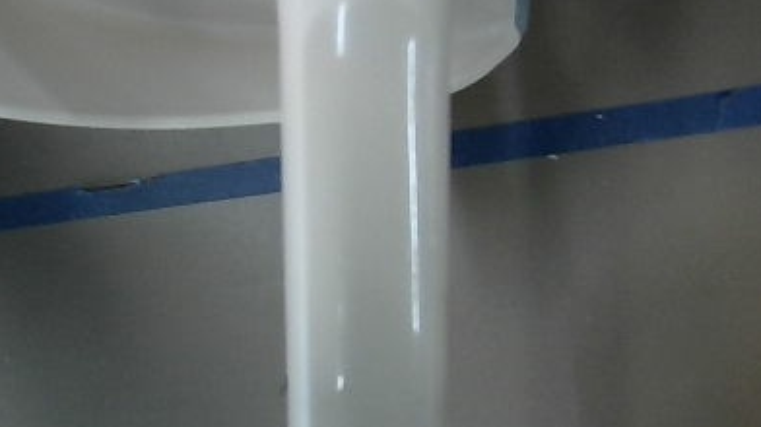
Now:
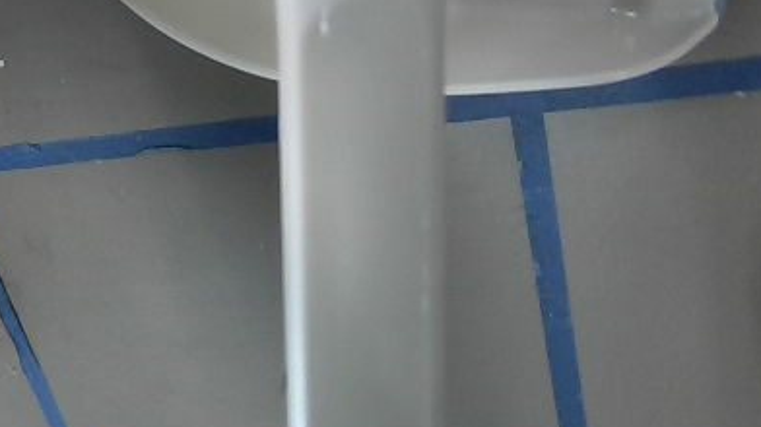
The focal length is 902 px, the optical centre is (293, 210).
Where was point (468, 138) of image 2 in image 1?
[252, 216]
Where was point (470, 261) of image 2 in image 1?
[261, 362]
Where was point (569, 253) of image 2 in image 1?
hidden
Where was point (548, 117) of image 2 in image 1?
hidden
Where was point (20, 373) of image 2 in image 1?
out of view
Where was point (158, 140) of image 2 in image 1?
out of view
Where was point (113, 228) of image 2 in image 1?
out of view
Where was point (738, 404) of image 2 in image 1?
out of view
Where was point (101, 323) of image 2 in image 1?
out of view
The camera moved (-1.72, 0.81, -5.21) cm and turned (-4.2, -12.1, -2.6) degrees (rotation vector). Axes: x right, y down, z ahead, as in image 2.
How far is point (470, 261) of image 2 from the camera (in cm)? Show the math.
In image 1: (261, 362)
Lens distortion: small
Without the rotation = (261, 362) rotated by (4.2, 12.1, 2.6) degrees = (447, 299)
Disparity in y = 299 - 261 = 38 px
Pixels from centre = 299 - 210 = 89 px
Depth = (focal length * move down - pixels from centre * move ahead) / disparity = (902 * 0.81 - 89 * (-5.21)) / 38 = (730.62 - (-463.69)) / 38 = 1194.31 / 38 = 31.4 cm
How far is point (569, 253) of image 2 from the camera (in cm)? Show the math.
In image 1: hidden, so can't triangulate
Depth ≈ 29.5 cm
